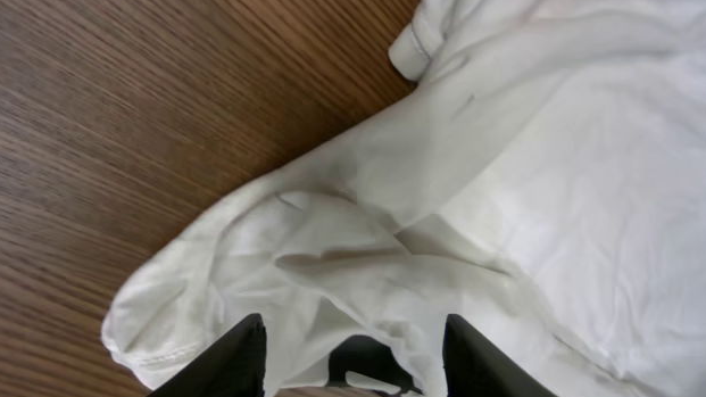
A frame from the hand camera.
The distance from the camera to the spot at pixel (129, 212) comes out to 14.5 cm.
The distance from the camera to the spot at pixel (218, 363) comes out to 6.7 cm.
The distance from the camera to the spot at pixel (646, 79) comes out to 18.5 cm.
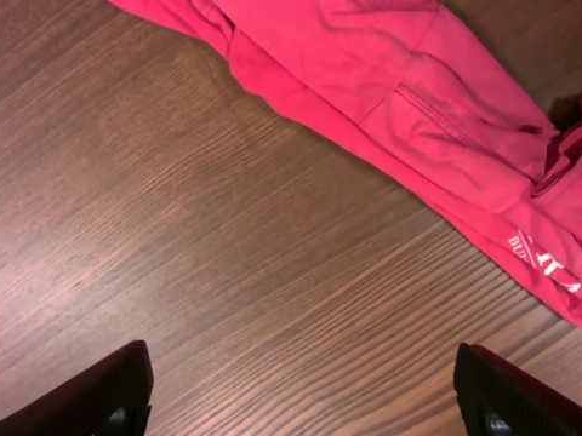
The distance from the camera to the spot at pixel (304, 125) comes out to 29.9 cm.
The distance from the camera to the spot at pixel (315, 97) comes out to 28.1 cm.
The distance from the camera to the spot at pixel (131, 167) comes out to 30.9 cm.
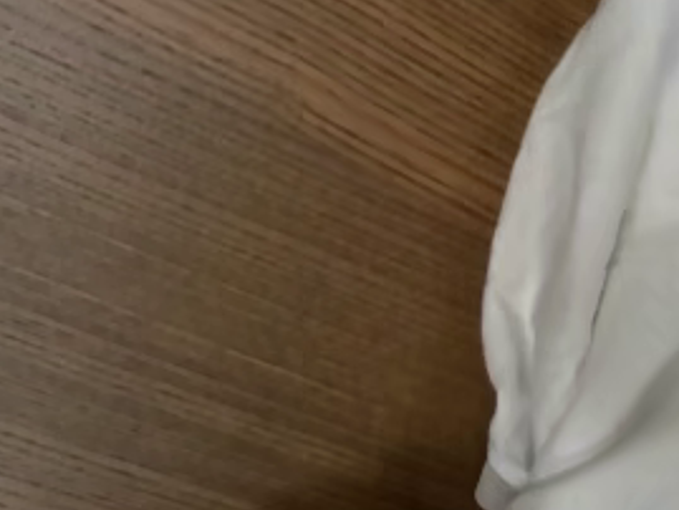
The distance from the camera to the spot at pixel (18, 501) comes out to 21.0 cm.
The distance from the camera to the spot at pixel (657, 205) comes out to 21.0 cm.
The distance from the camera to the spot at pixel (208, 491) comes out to 21.1 cm.
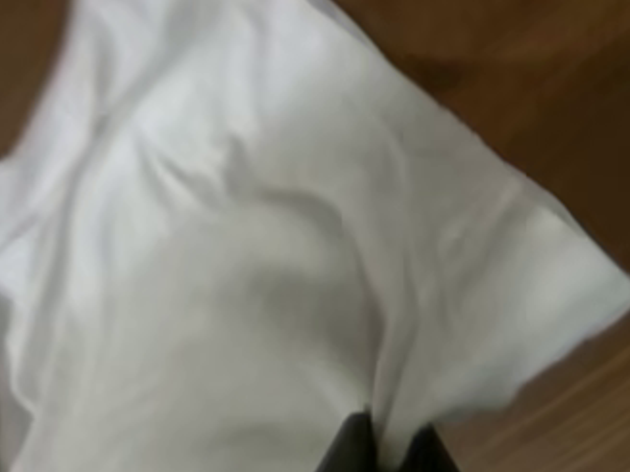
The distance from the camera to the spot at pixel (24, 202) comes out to 42.2 cm.
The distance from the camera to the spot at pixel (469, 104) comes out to 31.4 cm.
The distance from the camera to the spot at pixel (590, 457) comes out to 30.2 cm.
